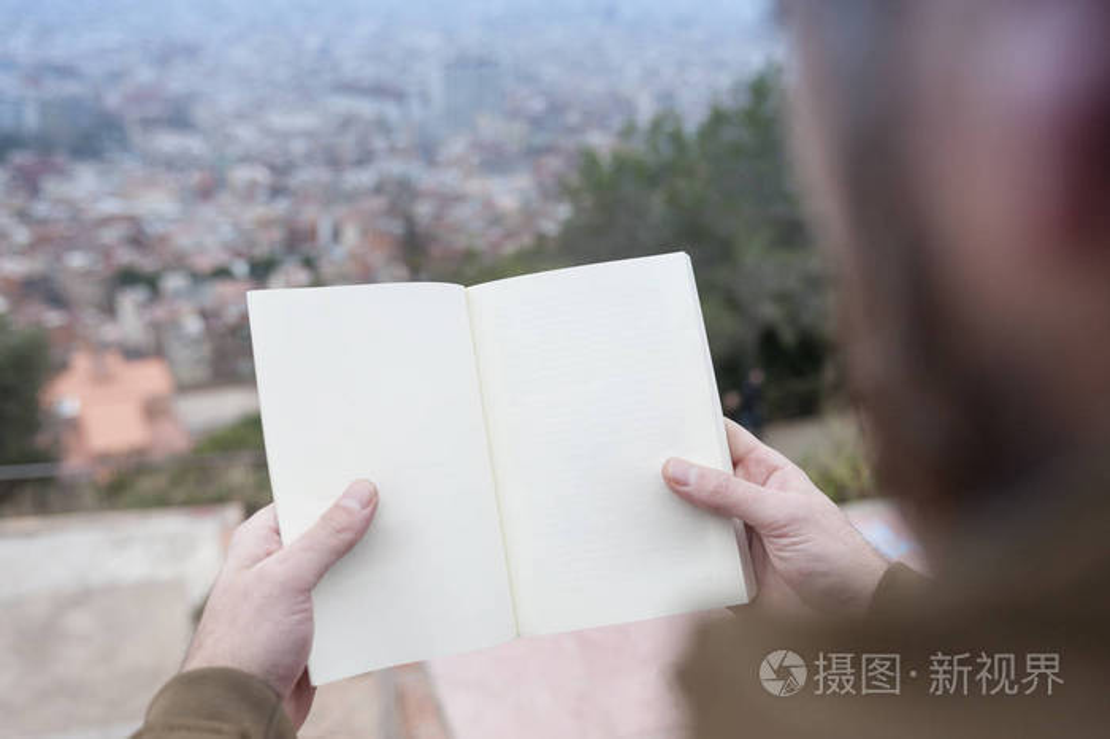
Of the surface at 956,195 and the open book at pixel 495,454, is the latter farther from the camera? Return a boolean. True
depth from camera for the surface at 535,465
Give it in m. 0.533 m
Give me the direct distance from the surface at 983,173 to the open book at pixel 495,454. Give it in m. 0.340 m
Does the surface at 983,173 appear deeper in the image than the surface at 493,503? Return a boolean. False
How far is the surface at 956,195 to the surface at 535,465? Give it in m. 0.323 m
